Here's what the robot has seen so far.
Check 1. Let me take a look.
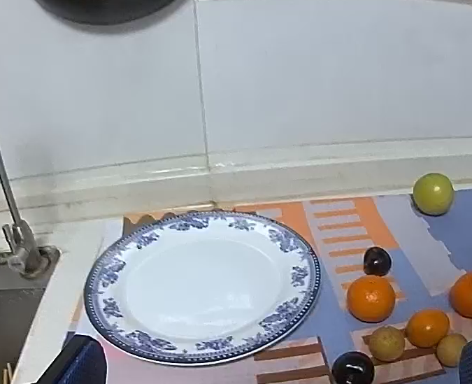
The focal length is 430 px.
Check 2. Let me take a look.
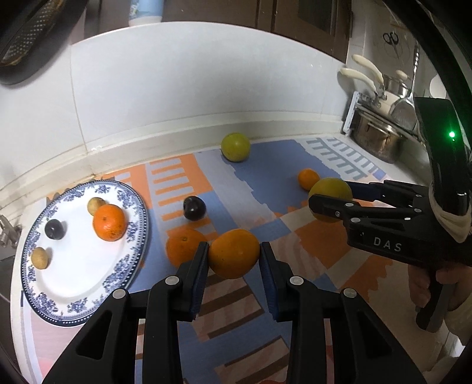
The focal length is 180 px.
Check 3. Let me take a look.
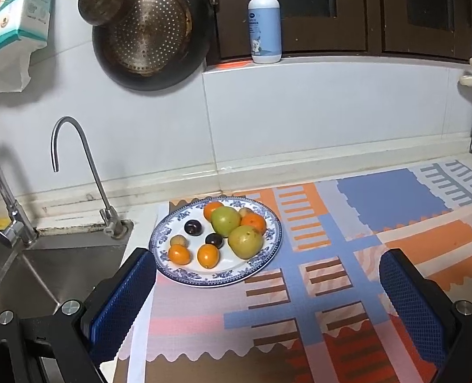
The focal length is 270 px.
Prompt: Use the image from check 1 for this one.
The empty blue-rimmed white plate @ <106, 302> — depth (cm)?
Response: 36.6 centimeters.

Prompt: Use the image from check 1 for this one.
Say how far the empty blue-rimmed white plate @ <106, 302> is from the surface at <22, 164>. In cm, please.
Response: 25.1 centimeters.

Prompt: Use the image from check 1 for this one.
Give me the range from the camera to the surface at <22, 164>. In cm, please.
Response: 50.7 centimeters.

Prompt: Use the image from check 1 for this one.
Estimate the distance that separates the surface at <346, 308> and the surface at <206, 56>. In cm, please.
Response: 30.4 centimeters.

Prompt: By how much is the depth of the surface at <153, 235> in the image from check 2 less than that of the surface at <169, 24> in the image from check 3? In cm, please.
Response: 18.8 centimeters.

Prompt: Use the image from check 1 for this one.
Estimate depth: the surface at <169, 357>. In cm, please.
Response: 30.2 centimeters.

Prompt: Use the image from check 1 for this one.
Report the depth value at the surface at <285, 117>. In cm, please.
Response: 50.5 centimeters.

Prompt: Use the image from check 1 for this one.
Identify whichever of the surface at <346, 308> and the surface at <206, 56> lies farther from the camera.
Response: The surface at <206, 56>.

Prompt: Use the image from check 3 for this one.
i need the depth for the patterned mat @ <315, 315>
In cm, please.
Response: 29.8 centimeters.

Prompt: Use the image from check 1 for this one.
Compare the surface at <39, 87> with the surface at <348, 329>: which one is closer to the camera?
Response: The surface at <348, 329>.

